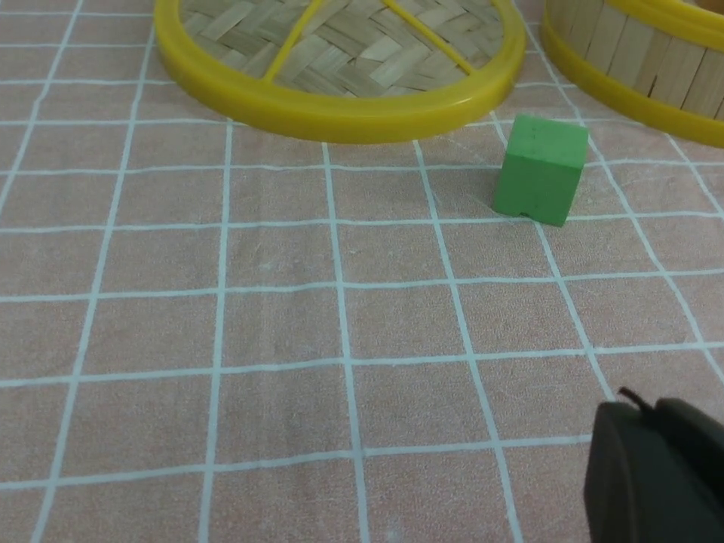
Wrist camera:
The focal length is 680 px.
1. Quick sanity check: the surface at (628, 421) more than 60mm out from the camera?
Yes
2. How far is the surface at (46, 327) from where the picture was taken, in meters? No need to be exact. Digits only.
0.26
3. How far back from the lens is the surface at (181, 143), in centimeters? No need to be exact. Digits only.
34
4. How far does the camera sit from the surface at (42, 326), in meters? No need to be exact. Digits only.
0.26
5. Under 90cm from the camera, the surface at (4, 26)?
Yes
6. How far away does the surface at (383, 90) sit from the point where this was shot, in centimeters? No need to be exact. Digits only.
36
